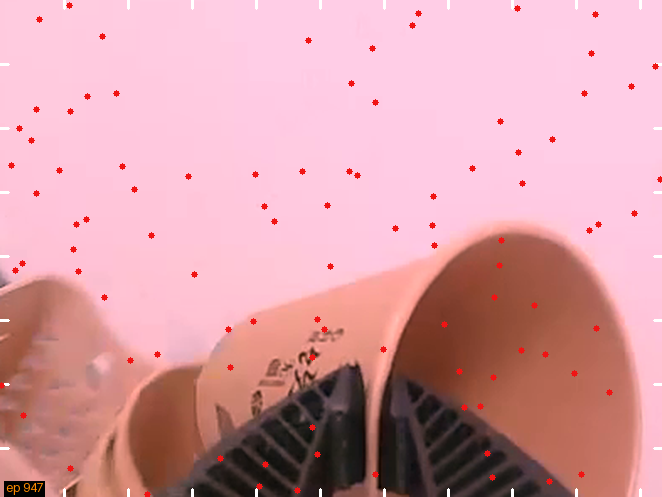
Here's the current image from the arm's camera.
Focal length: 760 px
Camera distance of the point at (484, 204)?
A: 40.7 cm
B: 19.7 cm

A

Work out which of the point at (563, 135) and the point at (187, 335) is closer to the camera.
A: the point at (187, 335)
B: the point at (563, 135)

B

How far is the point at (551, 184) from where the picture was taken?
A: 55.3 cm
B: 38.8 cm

B

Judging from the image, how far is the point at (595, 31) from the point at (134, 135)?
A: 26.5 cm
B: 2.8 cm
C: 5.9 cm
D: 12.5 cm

A

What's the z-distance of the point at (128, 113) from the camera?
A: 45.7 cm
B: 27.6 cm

A

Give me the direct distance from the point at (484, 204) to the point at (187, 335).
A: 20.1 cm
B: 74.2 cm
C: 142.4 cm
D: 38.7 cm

A

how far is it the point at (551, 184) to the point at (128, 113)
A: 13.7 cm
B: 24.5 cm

B

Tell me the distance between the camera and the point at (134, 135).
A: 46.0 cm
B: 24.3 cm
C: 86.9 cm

A

